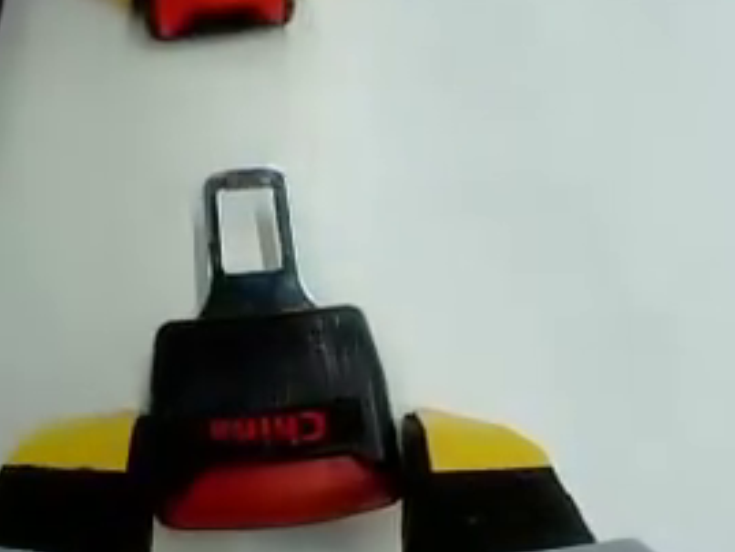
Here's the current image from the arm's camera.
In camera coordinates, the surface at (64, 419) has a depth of 13 centimetres.
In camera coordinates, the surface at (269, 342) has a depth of 13 centimetres.
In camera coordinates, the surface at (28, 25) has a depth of 18 centimetres.
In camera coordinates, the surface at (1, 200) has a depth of 15 centimetres.
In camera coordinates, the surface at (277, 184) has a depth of 16 centimetres.
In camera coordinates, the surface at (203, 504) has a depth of 11 centimetres.
